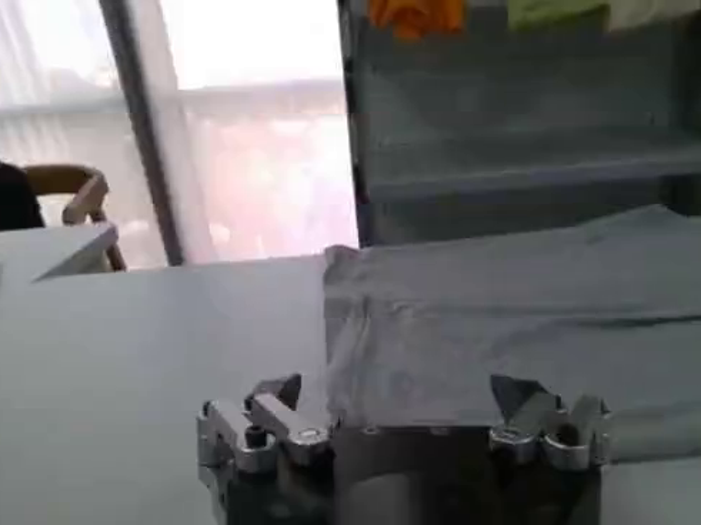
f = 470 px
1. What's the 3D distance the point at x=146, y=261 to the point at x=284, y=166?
About 66.3 centimetres apart.
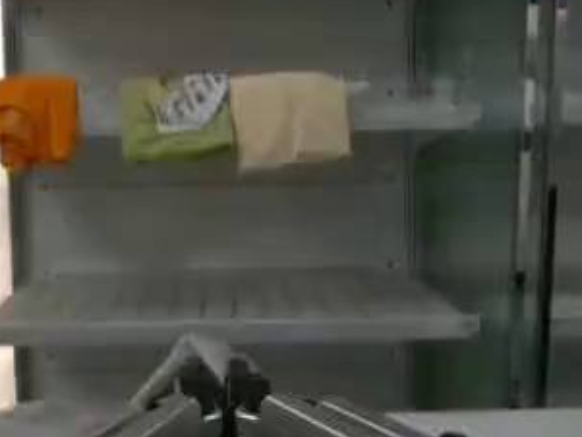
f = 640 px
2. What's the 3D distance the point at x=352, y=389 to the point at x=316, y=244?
About 34.8 centimetres apart.
